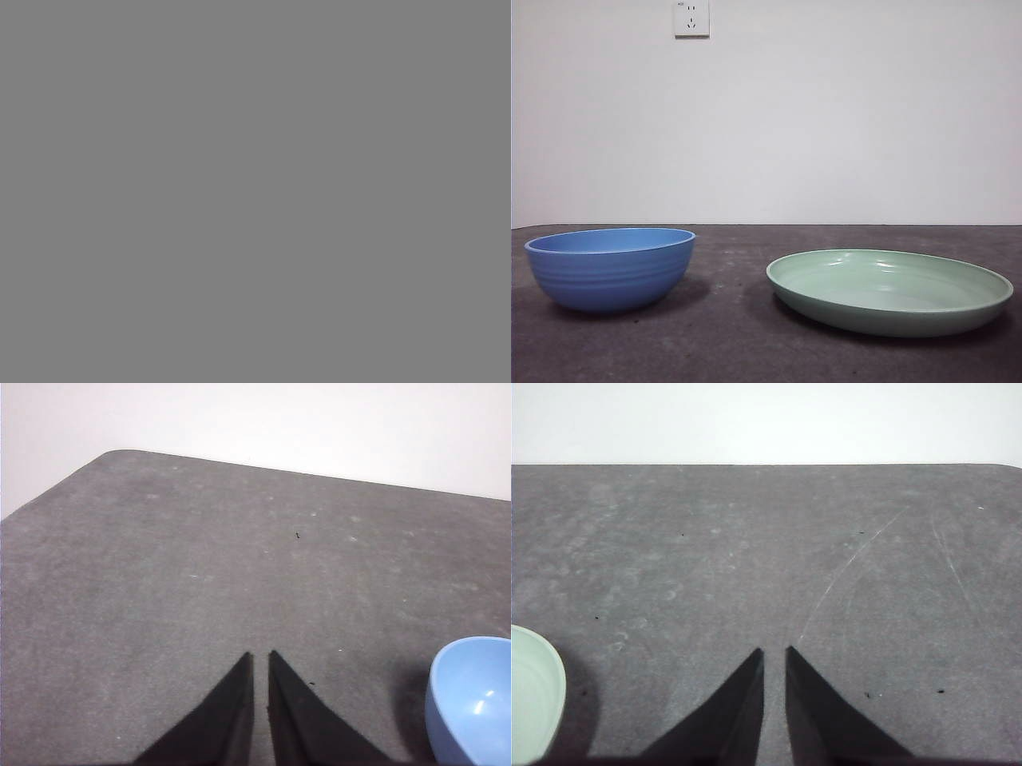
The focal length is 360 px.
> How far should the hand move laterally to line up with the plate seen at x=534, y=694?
left 16.0 cm
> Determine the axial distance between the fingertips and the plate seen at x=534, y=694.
about 9.1 cm
